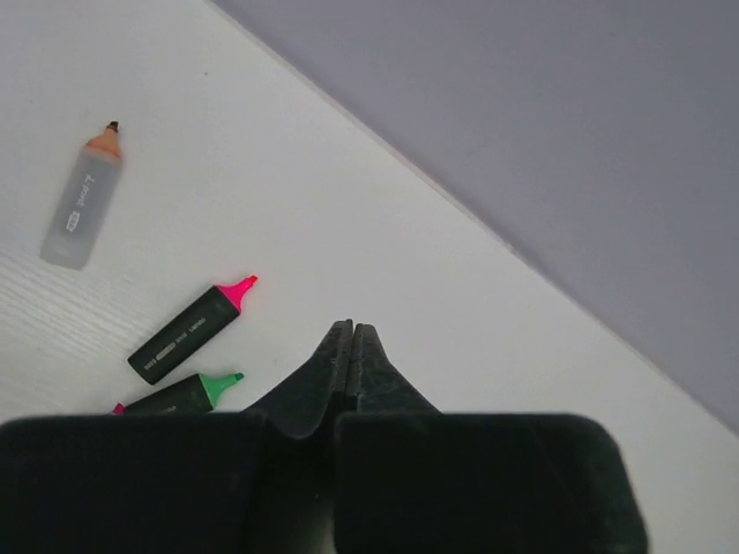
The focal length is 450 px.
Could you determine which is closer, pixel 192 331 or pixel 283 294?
pixel 192 331

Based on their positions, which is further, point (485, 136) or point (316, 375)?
point (485, 136)

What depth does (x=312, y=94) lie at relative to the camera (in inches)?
14.72

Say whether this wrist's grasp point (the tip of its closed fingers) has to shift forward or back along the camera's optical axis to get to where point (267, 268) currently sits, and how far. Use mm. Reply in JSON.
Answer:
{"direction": "forward", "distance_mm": 189}

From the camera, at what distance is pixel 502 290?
0.427 meters

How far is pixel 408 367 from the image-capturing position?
376mm

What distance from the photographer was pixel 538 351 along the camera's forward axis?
1.428 feet

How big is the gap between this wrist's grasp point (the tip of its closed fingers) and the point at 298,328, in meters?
0.200

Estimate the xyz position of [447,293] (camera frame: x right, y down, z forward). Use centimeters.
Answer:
(6.6, 0.9, 40.2)

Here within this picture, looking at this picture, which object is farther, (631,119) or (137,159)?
(137,159)

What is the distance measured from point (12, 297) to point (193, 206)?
4.82 inches

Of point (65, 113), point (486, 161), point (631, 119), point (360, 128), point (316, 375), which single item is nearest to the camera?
point (316, 375)

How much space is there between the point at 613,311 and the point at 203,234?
1.304 ft

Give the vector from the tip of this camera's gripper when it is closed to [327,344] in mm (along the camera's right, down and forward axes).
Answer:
(-6, 0, -29)

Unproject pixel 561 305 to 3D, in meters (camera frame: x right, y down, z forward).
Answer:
(0.192, 0.022, 0.457)

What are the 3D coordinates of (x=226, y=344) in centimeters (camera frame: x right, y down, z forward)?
(-10.3, 4.3, 32.0)

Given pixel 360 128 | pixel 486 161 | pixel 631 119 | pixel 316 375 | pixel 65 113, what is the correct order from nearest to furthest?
pixel 316 375, pixel 631 119, pixel 65 113, pixel 486 161, pixel 360 128

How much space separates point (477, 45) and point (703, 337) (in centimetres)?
35.1

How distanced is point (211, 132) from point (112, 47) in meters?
0.085

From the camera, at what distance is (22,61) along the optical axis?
0.956 feet

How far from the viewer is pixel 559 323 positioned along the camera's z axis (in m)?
0.451

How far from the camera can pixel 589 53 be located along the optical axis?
25.0 centimetres

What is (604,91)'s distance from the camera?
0.865 ft

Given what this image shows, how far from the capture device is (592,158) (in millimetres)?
310

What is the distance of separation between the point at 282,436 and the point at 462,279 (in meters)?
0.380

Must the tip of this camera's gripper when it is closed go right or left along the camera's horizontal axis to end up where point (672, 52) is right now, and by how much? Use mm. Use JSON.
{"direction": "right", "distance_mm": 159}

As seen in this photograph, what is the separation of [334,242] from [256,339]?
0.320 ft
